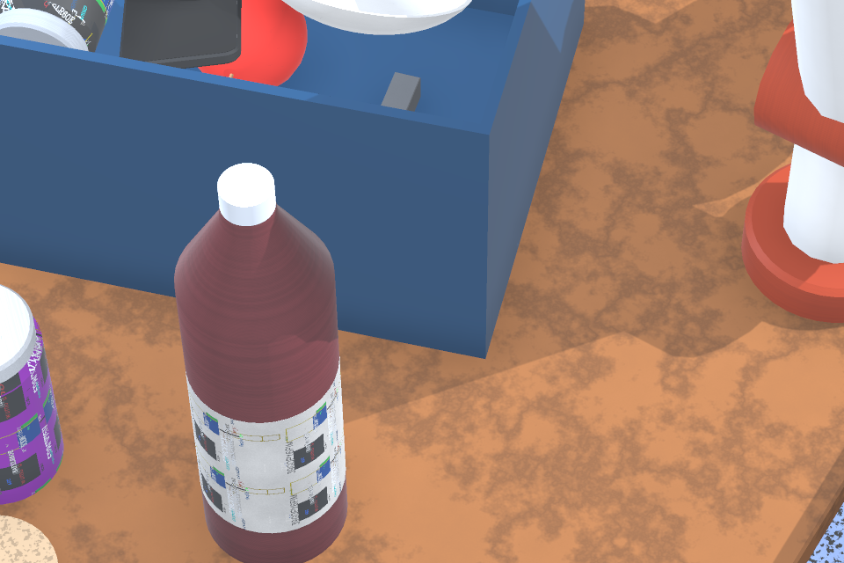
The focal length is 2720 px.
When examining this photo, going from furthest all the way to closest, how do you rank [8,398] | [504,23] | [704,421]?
[504,23] > [704,421] > [8,398]

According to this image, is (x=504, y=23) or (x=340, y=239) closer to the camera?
(x=340, y=239)

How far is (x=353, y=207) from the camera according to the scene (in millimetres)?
1648

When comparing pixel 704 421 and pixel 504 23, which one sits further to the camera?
pixel 504 23

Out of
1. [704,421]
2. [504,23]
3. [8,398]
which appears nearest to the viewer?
[8,398]

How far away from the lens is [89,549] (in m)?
1.654

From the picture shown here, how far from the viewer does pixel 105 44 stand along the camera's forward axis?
1.903 meters

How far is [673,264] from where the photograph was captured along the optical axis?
178.4 cm

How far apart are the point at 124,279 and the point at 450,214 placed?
25.5 cm

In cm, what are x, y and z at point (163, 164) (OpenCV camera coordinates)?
(-15.8, -7.1, 166.2)

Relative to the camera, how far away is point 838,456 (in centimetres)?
169.0

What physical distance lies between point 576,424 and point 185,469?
24.6 cm

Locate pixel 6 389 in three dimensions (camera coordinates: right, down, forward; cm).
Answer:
(-24.2, 6.3, 158.3)

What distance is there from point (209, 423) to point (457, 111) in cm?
40.3

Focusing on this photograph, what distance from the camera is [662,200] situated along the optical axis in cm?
181.7

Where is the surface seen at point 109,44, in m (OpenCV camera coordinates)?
(-0.219, -0.166, 1.903)

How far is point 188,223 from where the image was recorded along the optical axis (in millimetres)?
1703

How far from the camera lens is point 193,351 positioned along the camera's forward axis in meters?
1.495

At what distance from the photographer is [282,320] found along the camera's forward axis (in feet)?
4.786

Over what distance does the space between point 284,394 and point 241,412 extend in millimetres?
29

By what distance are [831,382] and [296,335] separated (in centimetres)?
41.8

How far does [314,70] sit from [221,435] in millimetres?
417
